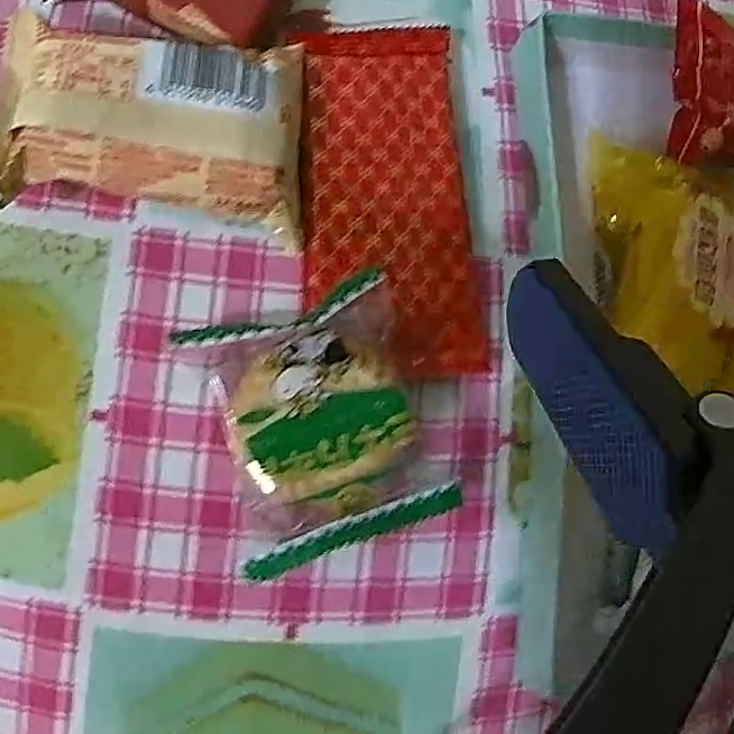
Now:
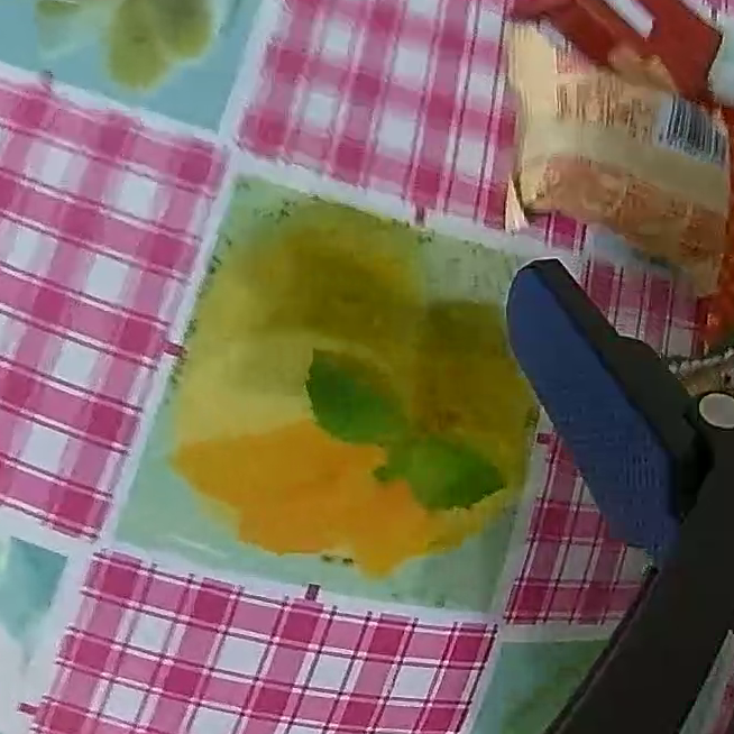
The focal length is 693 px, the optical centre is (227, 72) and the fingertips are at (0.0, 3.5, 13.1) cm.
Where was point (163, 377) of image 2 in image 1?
out of view
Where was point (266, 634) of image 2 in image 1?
out of view
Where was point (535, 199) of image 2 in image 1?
[20, 173]
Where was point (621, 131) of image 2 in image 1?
[87, 91]
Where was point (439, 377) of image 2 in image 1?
out of view
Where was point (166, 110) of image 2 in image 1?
out of view
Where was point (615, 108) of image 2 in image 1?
[79, 69]
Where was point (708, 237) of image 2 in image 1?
[250, 188]
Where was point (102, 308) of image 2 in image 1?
out of view
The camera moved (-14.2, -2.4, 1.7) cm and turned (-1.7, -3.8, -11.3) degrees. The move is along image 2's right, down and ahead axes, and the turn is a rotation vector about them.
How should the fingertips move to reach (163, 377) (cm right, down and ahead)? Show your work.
Match in image 1: out of view, so can't triangulate
Estimated depth ~ 17.8 cm
Right of the camera ~ -1.8 cm
Down from the camera ~ 8.5 cm
Offset = (right, down, depth) - fingertips = (-1.8, 8.5, 17.8) - (0.0, 3.5, 13.1) = (-1.8, 5.0, 4.7) cm
Between the fingers? no
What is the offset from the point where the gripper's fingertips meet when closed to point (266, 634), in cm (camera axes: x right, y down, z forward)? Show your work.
Match in image 1: out of view, so can't triangulate
Estimated depth ~ 14.5 cm
Right of the camera ~ 1.1 cm
Down from the camera ~ 15.6 cm
Offset = (right, down, depth) - fingertips = (1.1, 15.6, 14.5) - (0.0, 3.5, 13.1) = (1.1, 12.1, 1.4) cm
Between the fingers? no
